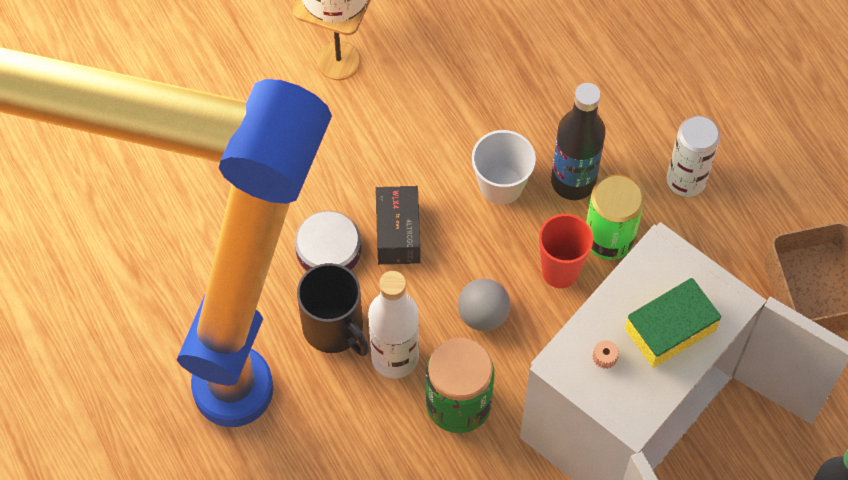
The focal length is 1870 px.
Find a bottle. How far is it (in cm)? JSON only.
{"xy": [579, 146], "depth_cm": 232.0}
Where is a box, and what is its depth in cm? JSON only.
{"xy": [398, 225], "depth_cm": 237.8}
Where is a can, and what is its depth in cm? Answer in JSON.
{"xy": [614, 216], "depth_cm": 230.5}
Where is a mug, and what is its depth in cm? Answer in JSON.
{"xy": [331, 309], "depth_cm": 238.0}
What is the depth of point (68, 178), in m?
2.46
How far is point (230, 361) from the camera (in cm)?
214.4
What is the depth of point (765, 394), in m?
2.33
